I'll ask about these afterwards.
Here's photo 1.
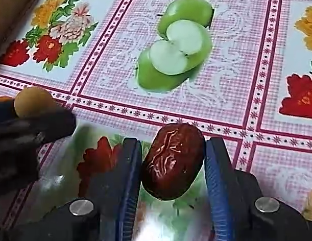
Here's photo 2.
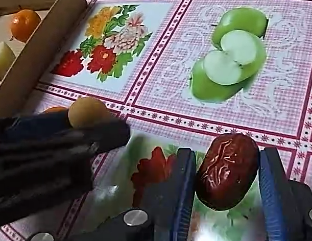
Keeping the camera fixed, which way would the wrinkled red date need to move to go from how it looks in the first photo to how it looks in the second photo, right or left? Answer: right
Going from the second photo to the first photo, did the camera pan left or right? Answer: right
